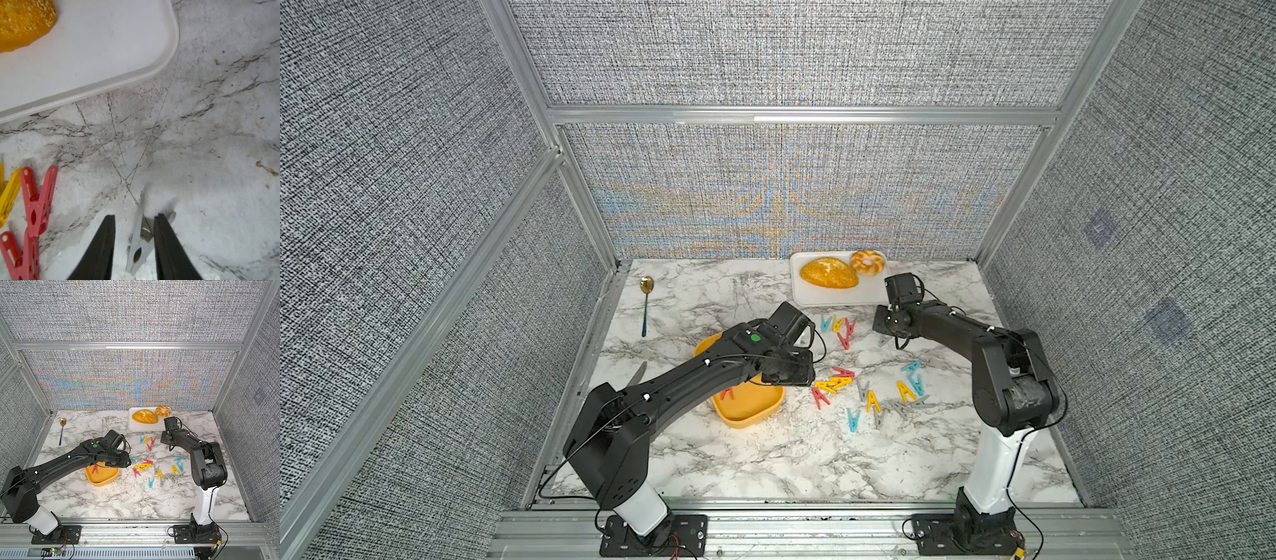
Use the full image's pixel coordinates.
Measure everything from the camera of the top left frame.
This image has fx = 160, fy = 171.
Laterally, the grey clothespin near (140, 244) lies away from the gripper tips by 0.004 metres to the right.
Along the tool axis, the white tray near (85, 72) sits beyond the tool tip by 0.093 metres.
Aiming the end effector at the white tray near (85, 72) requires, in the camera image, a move up.
